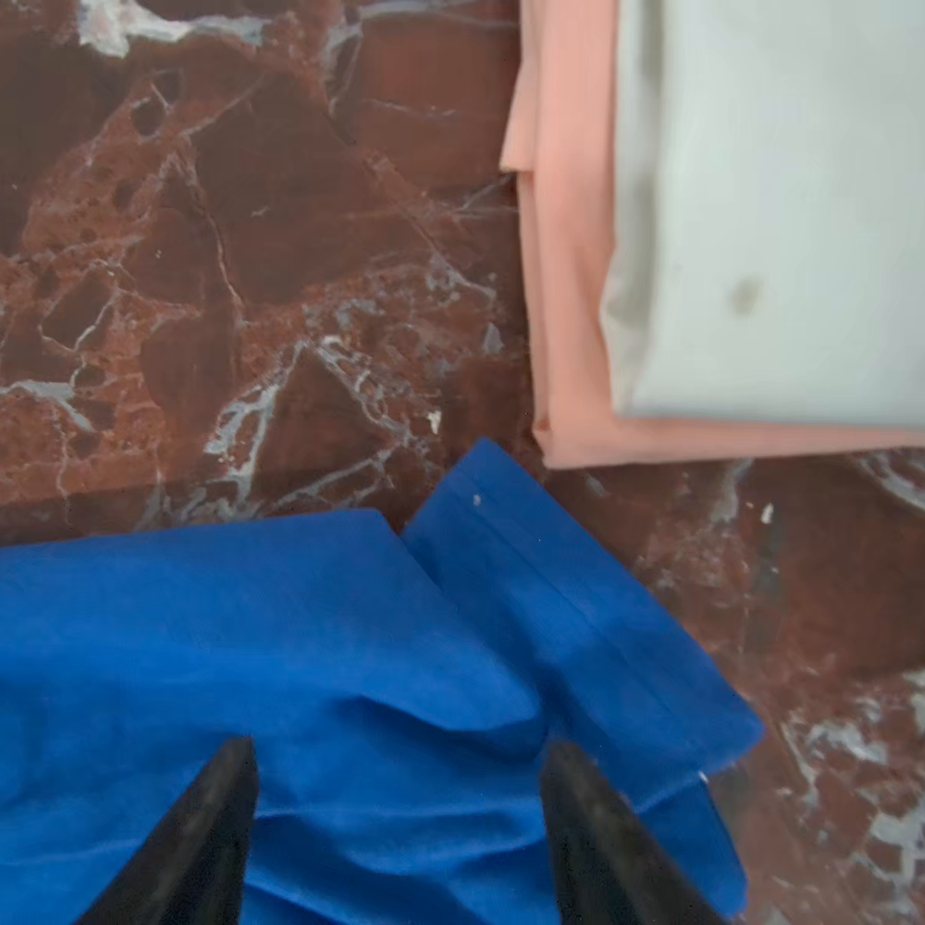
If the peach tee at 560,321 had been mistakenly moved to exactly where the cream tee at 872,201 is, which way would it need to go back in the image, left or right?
left
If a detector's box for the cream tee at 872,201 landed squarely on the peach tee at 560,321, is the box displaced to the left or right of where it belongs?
left
